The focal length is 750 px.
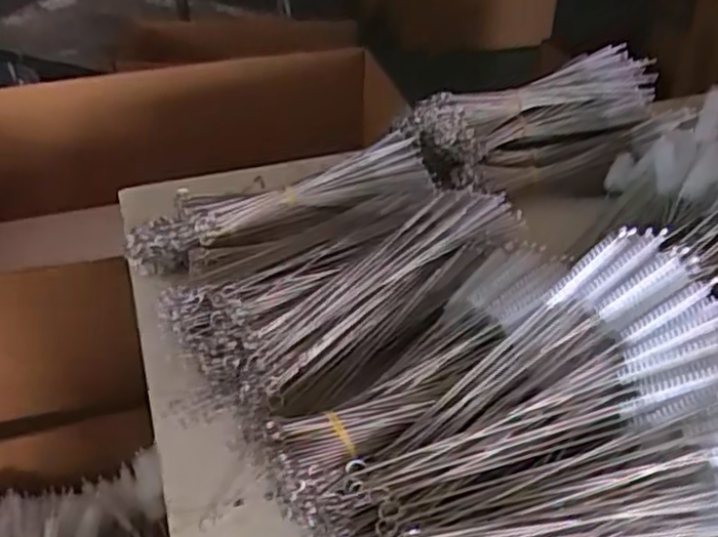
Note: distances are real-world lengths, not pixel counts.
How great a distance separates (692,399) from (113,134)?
0.926m

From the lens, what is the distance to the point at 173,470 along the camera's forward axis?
423 mm

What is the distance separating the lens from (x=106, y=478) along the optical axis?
0.835m

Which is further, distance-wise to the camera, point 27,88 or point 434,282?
point 27,88

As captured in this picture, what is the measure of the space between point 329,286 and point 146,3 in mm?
2284

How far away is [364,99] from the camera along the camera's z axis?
3.691 ft

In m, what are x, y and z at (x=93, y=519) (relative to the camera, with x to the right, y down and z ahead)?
(-0.273, 0.258, 0.770)

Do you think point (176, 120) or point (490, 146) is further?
point (176, 120)

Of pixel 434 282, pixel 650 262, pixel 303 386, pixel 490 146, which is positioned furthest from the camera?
pixel 490 146

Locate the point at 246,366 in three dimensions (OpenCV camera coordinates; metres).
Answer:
(-0.067, 0.058, 0.444)

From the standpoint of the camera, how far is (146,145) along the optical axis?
1111 millimetres

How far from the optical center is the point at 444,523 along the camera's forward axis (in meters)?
0.353

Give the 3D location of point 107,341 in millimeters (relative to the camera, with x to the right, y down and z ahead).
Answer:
(-264, 77, 784)

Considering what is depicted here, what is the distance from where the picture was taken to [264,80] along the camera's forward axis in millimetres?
1069

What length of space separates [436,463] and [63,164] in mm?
897

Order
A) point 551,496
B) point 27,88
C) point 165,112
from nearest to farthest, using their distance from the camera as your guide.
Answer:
point 551,496 < point 27,88 < point 165,112

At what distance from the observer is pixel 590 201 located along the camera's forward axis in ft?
2.019

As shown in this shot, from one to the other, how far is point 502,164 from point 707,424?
12.86 inches

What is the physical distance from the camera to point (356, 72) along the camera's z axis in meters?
1.074

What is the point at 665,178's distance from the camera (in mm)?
539

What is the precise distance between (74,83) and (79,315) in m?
0.398

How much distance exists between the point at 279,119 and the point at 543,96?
57.0 cm
